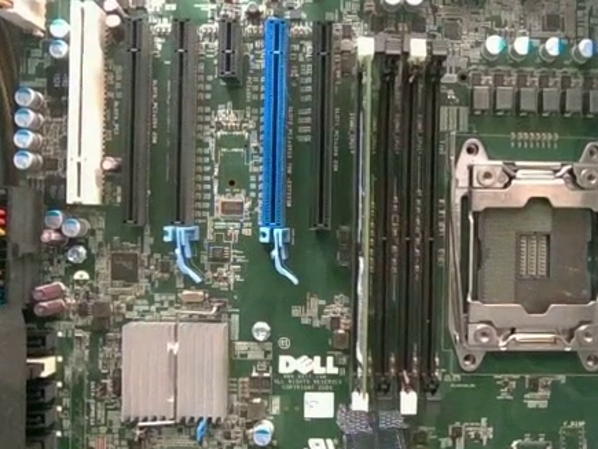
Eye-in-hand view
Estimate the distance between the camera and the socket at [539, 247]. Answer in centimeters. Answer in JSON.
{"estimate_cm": 23.3}

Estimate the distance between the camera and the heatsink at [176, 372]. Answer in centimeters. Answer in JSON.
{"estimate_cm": 24.0}

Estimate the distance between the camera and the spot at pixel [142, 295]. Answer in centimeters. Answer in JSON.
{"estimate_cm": 24.7}

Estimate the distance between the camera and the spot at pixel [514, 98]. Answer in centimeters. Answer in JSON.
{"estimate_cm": 23.5}

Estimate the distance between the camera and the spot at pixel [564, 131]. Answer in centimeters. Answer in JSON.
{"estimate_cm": 23.5}

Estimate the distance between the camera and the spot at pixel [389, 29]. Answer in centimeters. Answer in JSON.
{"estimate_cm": 24.1}

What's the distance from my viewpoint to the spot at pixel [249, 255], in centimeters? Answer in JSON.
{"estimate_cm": 24.4}

